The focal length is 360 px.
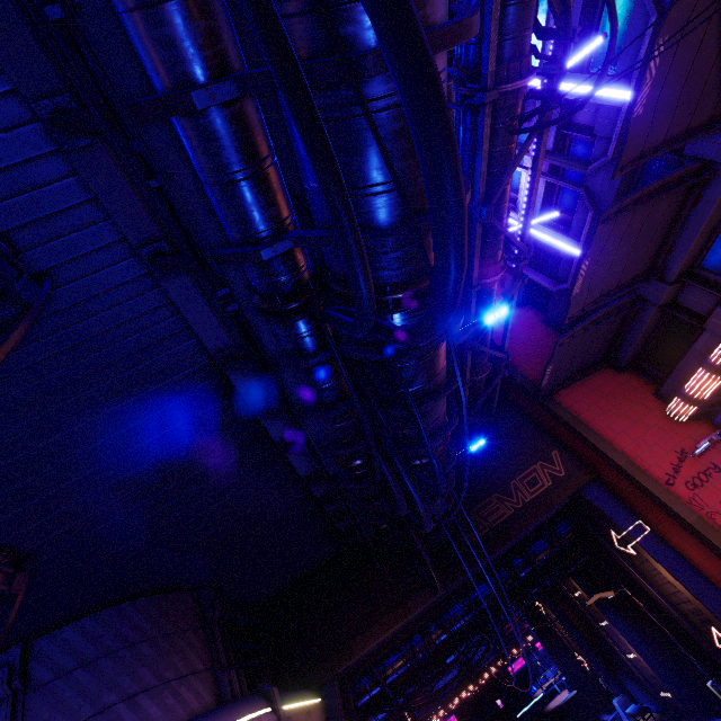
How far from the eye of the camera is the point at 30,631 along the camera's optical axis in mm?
8469

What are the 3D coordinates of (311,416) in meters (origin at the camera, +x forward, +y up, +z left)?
(6.85, -1.06, 0.93)

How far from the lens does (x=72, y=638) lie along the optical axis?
8375 mm

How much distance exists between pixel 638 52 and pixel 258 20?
1405cm

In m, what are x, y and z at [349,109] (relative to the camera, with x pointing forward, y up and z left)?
(3.17, 2.20, 0.09)

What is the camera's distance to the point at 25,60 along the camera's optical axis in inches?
123

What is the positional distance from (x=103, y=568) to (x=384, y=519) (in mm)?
7542

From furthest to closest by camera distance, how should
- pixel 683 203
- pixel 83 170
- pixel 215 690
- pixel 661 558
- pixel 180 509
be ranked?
1. pixel 661 558
2. pixel 683 203
3. pixel 215 690
4. pixel 180 509
5. pixel 83 170

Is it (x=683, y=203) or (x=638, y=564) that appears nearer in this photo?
(x=683, y=203)

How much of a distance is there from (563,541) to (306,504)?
1408 cm

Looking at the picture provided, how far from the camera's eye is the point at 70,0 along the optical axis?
3.08 m

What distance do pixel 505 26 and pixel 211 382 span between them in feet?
29.0

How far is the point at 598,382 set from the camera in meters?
16.6

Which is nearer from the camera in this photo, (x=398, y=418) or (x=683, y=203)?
(x=398, y=418)

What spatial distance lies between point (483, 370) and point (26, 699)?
51.6ft

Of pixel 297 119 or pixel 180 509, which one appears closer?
pixel 297 119

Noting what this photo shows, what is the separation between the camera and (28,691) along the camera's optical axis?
765cm

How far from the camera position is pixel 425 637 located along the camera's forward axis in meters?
16.3

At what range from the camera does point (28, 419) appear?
17.8ft

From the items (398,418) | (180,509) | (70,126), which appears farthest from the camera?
(180,509)

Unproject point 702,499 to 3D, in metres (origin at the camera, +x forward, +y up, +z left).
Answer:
(12.89, -4.97, -12.23)

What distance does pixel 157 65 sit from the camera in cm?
304

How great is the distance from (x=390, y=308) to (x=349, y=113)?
225 cm
